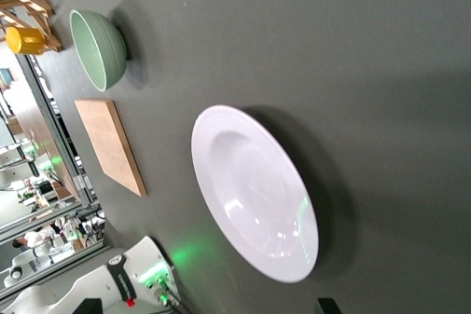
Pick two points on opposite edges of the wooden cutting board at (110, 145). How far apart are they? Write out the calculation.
Actual size: about 24.0 cm
Opposite edges: (93, 98), (127, 188)
Size in the image = sqrt((127 - 93)^2 + (188 - 98)^2) = 96 px
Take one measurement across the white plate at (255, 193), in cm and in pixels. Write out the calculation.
Actual size: about 21.1 cm
Opposite edges: (212, 107), (298, 281)
Size in the image = sqrt((298 - 212)^2 + (281 - 107)^2) = 194 px
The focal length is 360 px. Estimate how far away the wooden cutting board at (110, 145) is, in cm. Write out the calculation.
Distance = focal length * actual size / size in the image = 360 * 24.0 / 96 = 90.0 cm
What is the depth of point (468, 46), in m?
0.205
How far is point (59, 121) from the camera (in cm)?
201.8
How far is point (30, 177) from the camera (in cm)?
260.5
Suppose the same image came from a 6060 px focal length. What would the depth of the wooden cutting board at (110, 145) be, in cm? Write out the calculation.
Distance = focal length * actual size / size in the image = 6060 * 24.0 / 96 = 1515.0 cm
